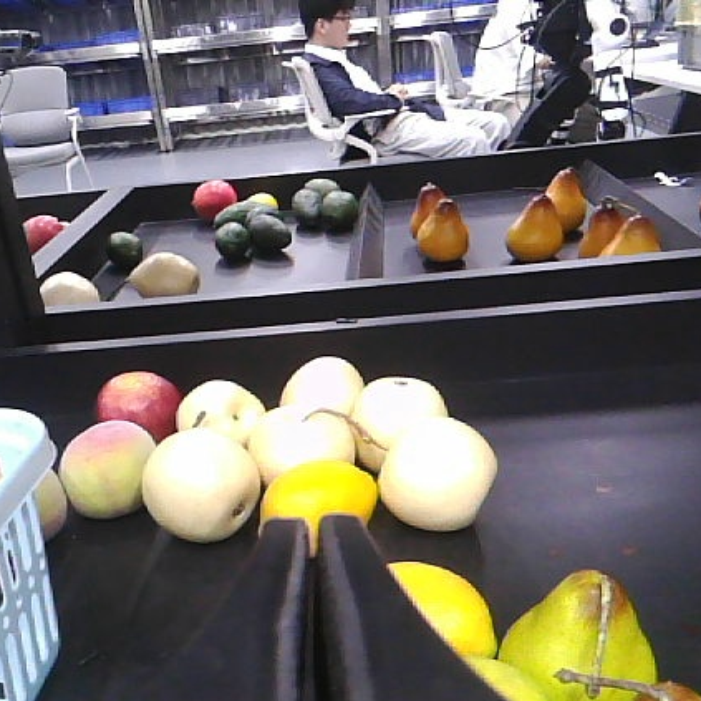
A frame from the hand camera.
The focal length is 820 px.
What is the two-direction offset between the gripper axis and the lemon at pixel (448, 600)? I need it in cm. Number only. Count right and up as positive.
7.8, -20.0
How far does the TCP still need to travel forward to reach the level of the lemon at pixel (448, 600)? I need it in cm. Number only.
26.3
